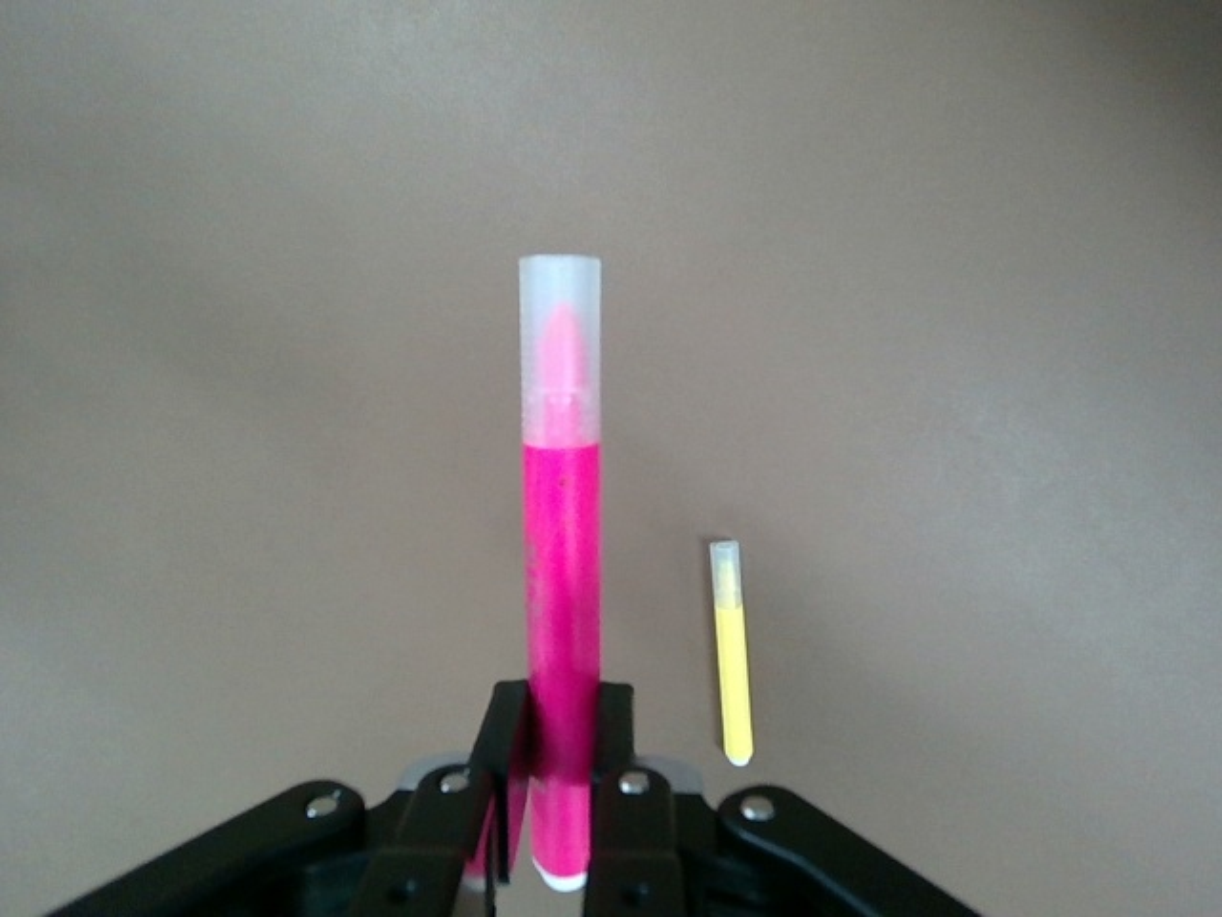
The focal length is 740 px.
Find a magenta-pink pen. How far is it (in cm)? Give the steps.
Pixel: (558, 554)
Edges: (525, 573), (600, 572)
Size in the image = √((600 - 525)² + (573 - 572)²) = 75 px
Real size ≈ 1.5 cm
Distance = focal length · real size / size in the image = 740 · 1.5 / 75 = 14.8 cm
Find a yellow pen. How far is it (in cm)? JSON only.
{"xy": [730, 652], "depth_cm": 40.5}
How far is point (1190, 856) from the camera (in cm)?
44.2
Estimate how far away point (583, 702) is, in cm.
14.9
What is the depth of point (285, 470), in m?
0.395
